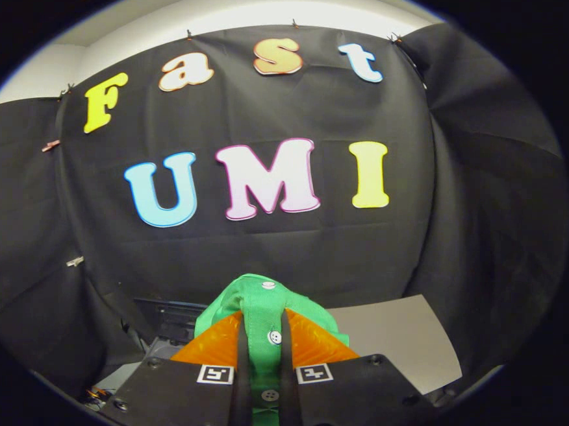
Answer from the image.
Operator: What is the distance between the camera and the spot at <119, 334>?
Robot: 31.7in
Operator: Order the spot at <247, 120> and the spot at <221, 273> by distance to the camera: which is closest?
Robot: the spot at <247, 120>
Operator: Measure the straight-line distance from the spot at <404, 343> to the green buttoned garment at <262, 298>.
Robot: 14.2in
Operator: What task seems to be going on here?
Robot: The gripper seems to be picking up or handling a piece of clothing.
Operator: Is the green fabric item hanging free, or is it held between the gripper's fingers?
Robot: It is held between the gripper's fingers.
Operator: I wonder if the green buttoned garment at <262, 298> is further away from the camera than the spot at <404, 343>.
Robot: no
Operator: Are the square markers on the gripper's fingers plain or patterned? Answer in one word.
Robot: Patterned
